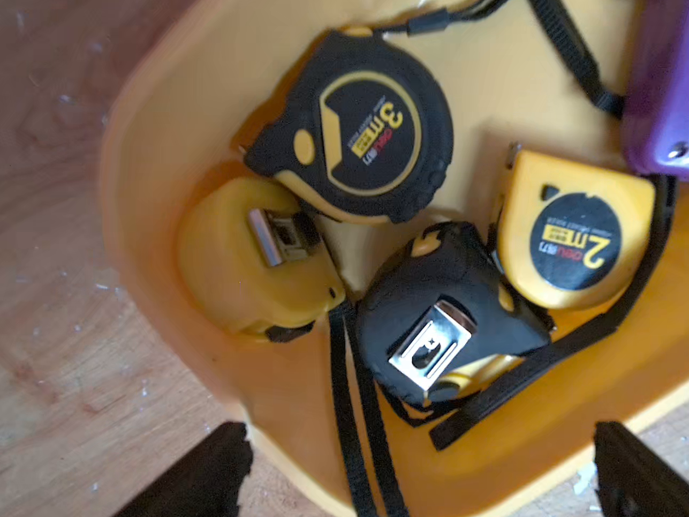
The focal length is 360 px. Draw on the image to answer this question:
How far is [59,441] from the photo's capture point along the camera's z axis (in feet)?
0.756

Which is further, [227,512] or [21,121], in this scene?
[21,121]

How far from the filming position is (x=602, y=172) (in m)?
0.115

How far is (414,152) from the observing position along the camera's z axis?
11.8cm

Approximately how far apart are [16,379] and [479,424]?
235 millimetres

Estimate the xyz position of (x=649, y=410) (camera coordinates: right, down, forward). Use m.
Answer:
(0.091, 0.043, 0.094)

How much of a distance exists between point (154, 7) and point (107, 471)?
8.73 inches

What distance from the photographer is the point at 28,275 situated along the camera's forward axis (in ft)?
0.681

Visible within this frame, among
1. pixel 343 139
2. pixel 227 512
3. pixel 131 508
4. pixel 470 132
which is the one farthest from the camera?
pixel 470 132

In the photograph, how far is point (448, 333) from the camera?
0.126 meters

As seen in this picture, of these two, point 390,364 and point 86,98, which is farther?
point 86,98

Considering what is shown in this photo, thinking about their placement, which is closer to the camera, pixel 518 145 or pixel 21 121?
pixel 518 145

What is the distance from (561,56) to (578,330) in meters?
0.103

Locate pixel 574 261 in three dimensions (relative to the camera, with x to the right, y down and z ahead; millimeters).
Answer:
(86, 1, 121)

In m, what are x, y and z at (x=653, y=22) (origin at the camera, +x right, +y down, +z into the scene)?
(0.115, -0.083, 0.111)

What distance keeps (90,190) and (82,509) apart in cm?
17.0

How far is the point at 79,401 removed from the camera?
8.71 inches

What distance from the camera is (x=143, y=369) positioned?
209 mm

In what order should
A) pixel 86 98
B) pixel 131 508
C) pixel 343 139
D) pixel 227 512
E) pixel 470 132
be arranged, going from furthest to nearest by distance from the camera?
pixel 86 98 > pixel 470 132 > pixel 343 139 > pixel 227 512 > pixel 131 508

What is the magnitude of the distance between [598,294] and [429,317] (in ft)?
0.214

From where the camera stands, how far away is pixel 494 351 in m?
0.124

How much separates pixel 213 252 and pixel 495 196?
0.112 meters

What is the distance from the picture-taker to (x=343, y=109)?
0.391ft
